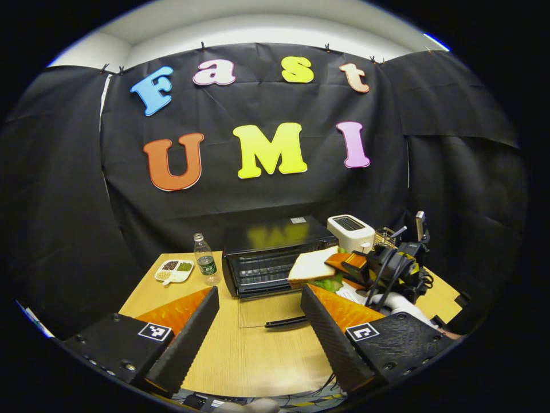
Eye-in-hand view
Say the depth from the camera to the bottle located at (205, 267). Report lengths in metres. It's 0.535 m away.
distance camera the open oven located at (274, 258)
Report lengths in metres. About 0.640 m.
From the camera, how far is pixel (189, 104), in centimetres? Roughly 70.2 cm from the viewpoint.
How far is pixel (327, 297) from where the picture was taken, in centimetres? That's 11.7 cm.
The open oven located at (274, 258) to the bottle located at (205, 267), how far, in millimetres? It comes to 245 mm.
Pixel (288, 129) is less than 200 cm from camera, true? yep
